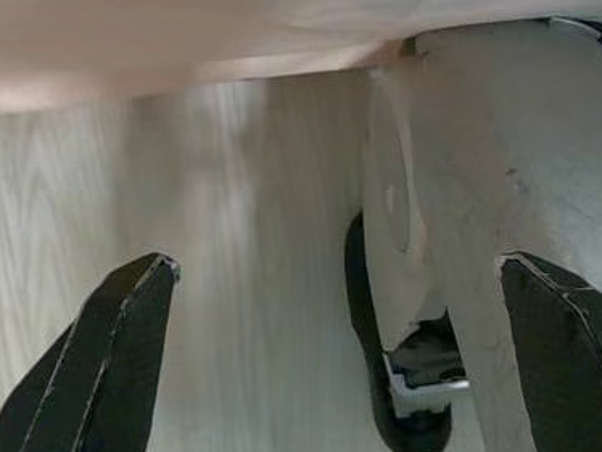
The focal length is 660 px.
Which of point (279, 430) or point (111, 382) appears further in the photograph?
point (279, 430)

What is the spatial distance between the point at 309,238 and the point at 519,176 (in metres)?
0.39

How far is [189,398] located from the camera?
0.56 meters

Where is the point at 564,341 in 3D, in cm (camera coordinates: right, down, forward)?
(3.6, 1.6, 9.1)

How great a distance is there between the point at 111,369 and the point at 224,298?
1.558ft

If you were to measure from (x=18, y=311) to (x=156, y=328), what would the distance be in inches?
19.61

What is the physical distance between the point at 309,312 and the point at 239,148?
149 millimetres

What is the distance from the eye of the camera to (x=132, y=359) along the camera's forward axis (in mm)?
90

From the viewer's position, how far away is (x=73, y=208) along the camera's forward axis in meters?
0.54

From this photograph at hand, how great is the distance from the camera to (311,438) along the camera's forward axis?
56.6 centimetres

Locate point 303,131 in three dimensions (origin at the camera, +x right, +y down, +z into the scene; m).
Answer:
(0.001, -0.079, 0.539)

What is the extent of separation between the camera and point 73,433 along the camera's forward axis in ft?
0.23

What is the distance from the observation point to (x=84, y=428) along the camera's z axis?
73mm

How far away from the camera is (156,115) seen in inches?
20.98

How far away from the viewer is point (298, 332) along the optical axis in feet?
1.83

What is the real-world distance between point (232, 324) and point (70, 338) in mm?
477

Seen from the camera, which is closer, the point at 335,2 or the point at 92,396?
the point at 92,396

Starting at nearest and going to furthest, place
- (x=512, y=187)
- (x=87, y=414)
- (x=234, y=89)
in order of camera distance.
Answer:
1. (x=87, y=414)
2. (x=512, y=187)
3. (x=234, y=89)

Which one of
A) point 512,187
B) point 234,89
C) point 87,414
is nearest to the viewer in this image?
point 87,414

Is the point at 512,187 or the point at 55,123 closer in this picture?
the point at 512,187

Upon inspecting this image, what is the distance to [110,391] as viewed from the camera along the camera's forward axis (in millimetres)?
80

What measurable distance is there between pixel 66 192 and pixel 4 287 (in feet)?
0.31

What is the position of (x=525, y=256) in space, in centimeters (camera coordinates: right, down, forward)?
(3.7, 0.5, 11.0)
